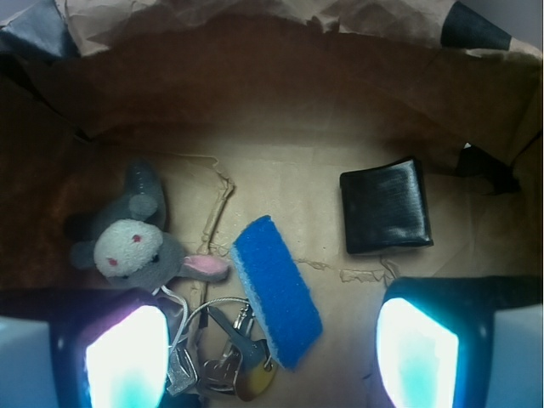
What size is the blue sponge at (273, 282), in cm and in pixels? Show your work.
Actual span ≈ 6.9 cm
Edge pixels: (249, 225), (303, 353)
Span in the image = √((303 − 249)² + (353 − 225)²) = 139 px
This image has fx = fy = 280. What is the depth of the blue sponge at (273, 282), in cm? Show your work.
Depth = focal length × actual span / span in the image = 280 × 6.9 / 139 = 13.9 cm
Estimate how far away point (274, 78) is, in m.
0.149
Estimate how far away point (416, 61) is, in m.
0.105
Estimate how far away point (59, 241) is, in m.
0.162
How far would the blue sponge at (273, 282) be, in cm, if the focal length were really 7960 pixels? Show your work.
Depth = focal length × actual span / span in the image = 7960 × 6.9 / 139 = 395.1 cm
